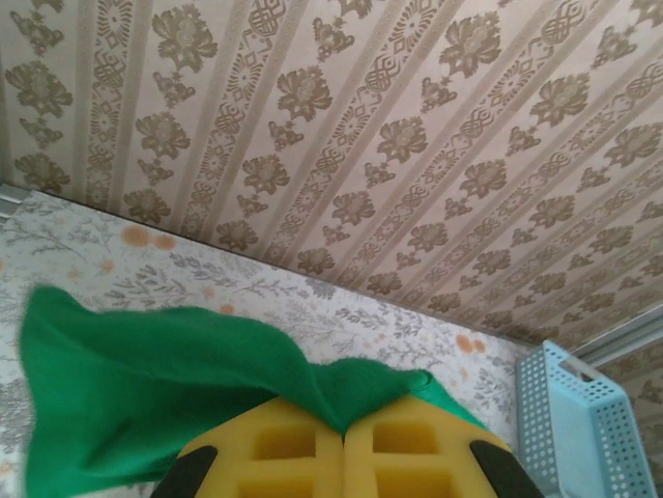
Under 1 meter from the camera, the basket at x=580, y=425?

Yep

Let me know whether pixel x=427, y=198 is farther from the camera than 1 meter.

Nope

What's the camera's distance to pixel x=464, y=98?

Around 0.488 meters

